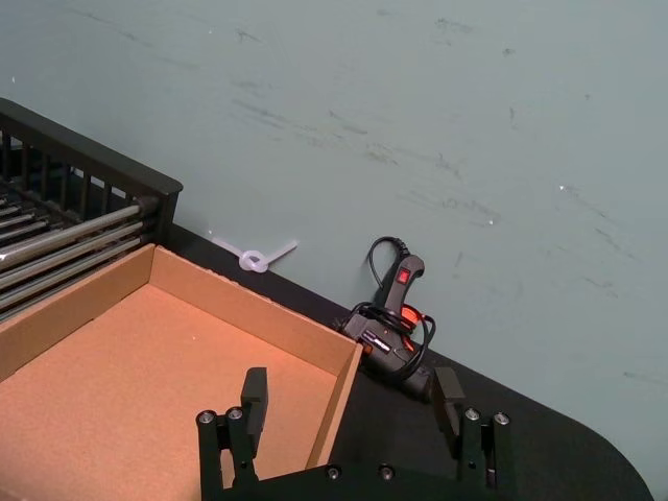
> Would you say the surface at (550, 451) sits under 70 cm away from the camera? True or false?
True.
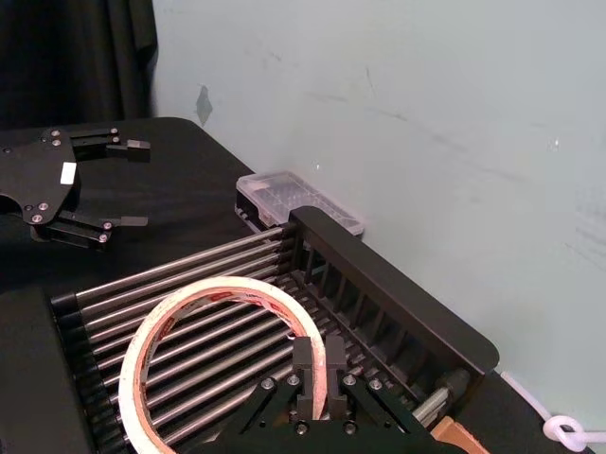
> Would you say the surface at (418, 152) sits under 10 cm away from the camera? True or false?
False.
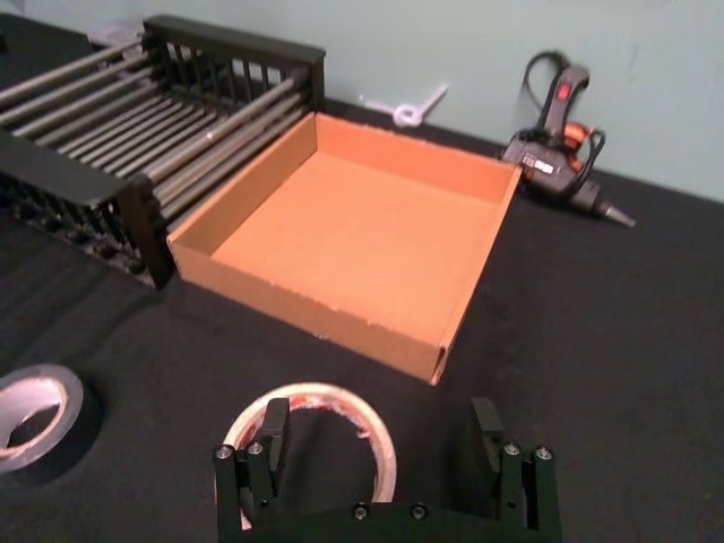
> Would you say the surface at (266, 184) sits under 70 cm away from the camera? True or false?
True.
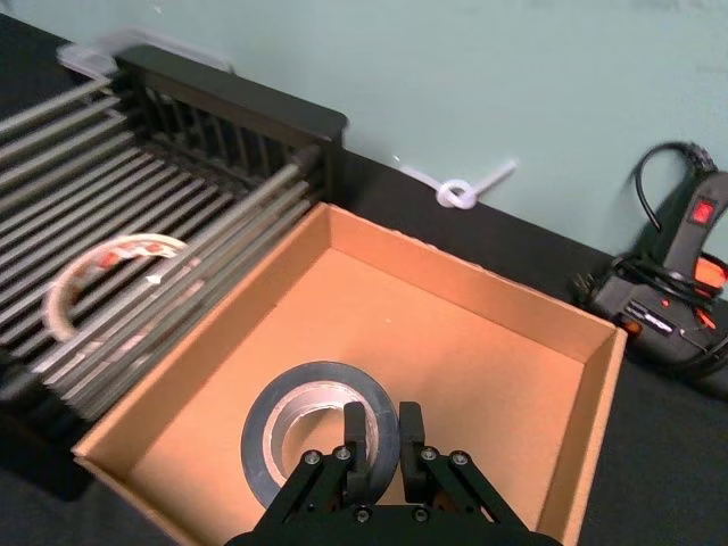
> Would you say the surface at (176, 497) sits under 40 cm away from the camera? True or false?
True.
